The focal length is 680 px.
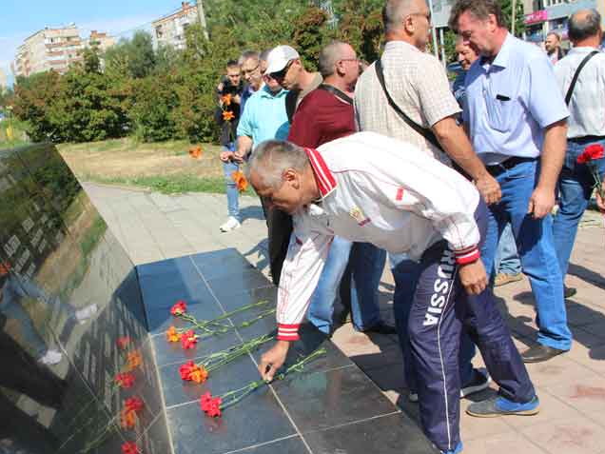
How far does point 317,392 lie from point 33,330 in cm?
121

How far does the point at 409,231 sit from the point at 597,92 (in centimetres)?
286

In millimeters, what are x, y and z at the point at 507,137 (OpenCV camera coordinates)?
(1071, -468, 3627)

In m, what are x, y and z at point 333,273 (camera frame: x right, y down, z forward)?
(0.19, 0.28, 4.20)

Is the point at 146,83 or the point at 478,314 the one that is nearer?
the point at 478,314

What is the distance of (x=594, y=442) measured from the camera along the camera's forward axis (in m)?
2.95

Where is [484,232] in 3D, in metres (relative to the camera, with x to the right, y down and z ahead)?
(0.74, 0.02, 2.83)

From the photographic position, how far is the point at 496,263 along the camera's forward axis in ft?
15.6

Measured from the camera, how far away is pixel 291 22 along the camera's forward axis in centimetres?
2157

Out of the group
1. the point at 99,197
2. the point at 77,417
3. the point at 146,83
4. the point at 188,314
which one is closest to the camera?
the point at 77,417

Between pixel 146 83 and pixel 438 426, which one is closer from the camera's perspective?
pixel 438 426

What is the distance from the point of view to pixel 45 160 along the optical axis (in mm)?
4332

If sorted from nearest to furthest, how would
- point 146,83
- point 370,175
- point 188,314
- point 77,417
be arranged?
1. point 77,417
2. point 370,175
3. point 188,314
4. point 146,83

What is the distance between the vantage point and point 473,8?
3641 millimetres

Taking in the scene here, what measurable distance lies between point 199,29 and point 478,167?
19.9 meters

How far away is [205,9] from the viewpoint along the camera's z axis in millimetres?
59664

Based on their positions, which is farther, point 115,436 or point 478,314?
point 478,314

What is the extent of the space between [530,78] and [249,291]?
2011 millimetres

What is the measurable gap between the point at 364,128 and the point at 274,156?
1226mm

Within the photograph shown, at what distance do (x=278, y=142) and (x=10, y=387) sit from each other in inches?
47.3

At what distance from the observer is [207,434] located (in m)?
2.57

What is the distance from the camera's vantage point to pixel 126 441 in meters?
2.18

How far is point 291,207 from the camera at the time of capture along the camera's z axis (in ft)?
8.15
